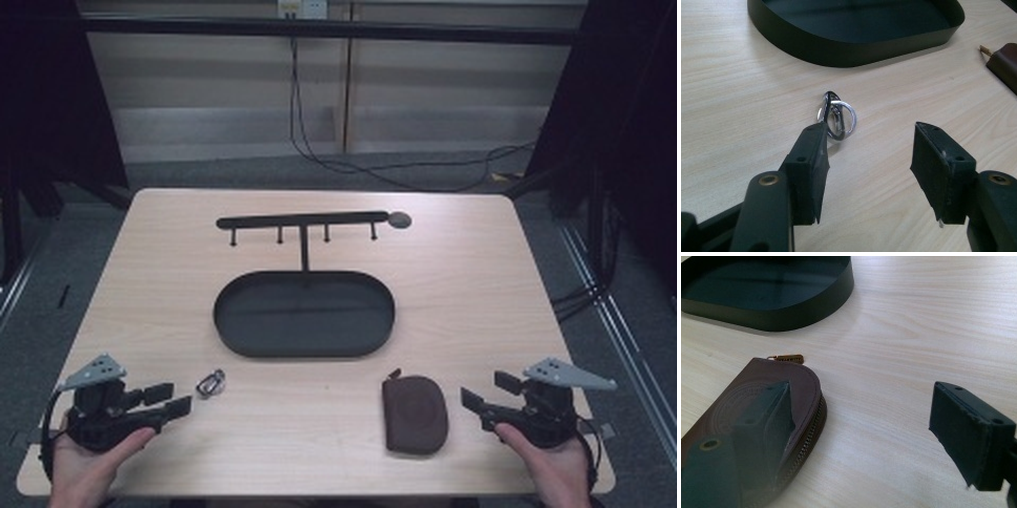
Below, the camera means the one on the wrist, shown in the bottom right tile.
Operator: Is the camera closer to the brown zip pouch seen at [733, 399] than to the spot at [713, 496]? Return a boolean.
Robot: False
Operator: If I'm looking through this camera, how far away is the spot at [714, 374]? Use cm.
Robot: 22.8cm.
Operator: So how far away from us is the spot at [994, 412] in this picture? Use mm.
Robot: 74mm.
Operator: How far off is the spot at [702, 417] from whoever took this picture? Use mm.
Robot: 163mm.
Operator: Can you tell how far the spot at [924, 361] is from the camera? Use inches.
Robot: 7.6in.
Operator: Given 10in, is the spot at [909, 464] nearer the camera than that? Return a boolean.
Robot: True
